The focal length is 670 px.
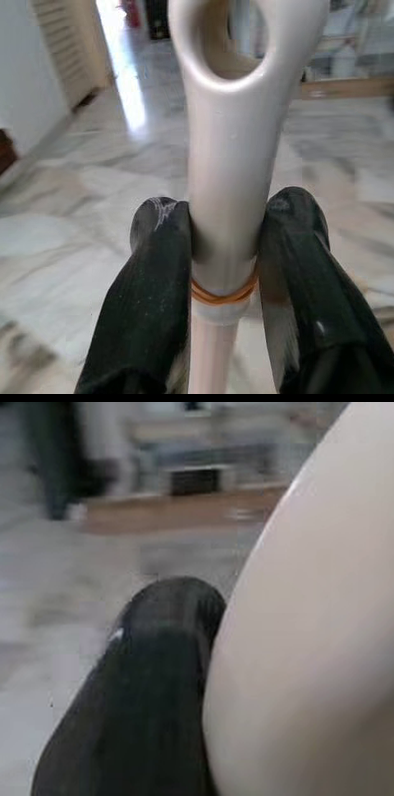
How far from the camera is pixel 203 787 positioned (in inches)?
2.45

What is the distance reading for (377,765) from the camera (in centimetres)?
5.7

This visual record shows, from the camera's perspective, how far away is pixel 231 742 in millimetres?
60

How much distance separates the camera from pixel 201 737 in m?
0.07

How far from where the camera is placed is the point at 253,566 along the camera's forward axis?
0.06 meters
